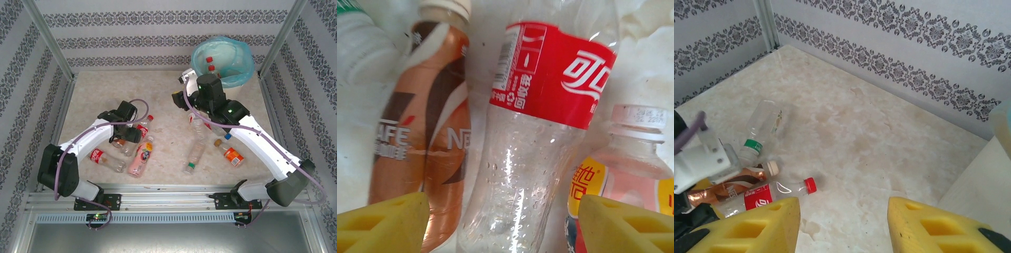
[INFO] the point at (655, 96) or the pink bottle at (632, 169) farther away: the point at (655, 96)
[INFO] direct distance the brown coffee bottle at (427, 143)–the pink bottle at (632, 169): 0.115 meters
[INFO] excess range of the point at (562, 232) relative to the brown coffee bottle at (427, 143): 0.066 meters
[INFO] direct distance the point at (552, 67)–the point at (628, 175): 0.073 meters
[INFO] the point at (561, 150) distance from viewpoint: 0.115 meters
